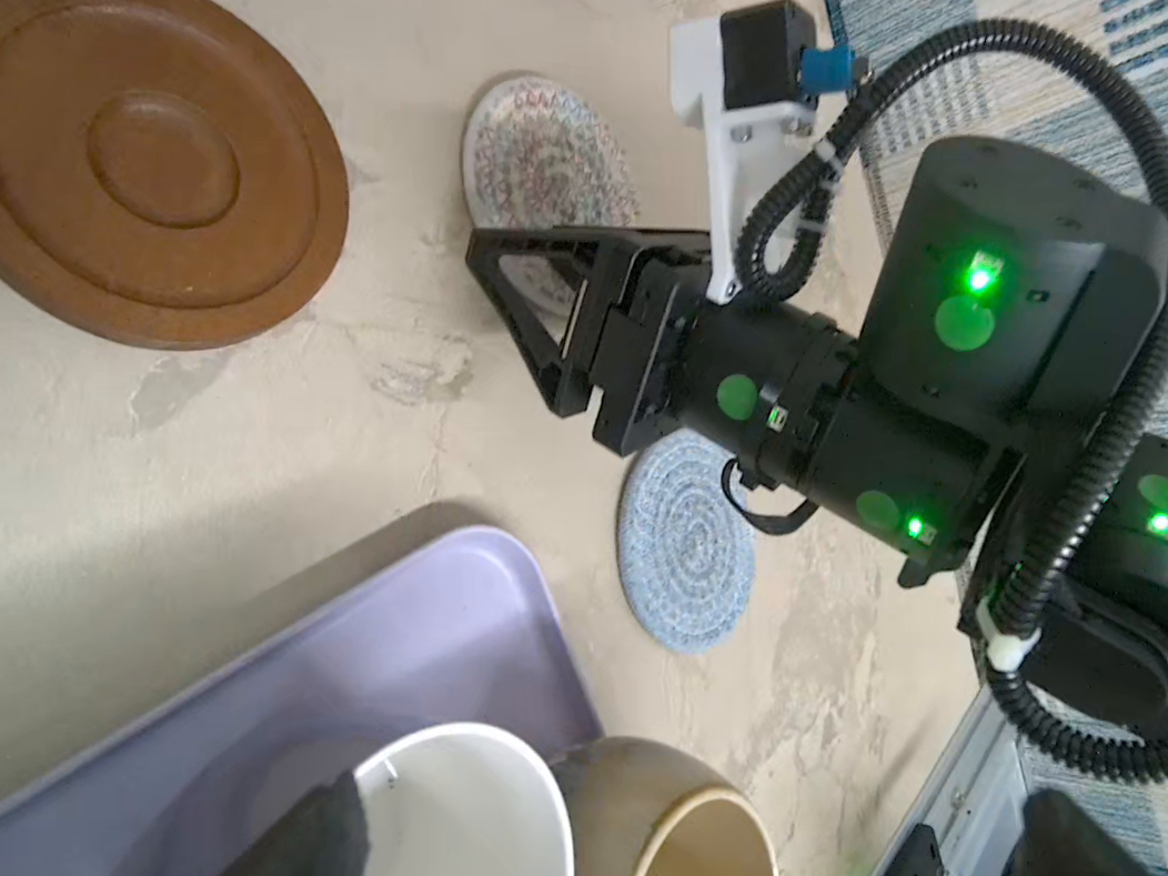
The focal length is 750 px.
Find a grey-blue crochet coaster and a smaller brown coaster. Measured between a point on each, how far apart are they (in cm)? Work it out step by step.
Grey-blue crochet coaster: pixel (682, 531), depth ≈ 38.9 cm
Smaller brown coaster: pixel (134, 161), depth ≈ 22.8 cm
Difference across the image ≈ 21.1 cm
Depth difference = 38.9 − 22.8 = 16.1 cm
Total distance = √(difference across the image² + depth difference²) = √(21.1² + 16.1²) = 26.5 cm
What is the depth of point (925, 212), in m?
0.20
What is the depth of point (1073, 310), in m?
0.19
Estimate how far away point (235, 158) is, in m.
0.25
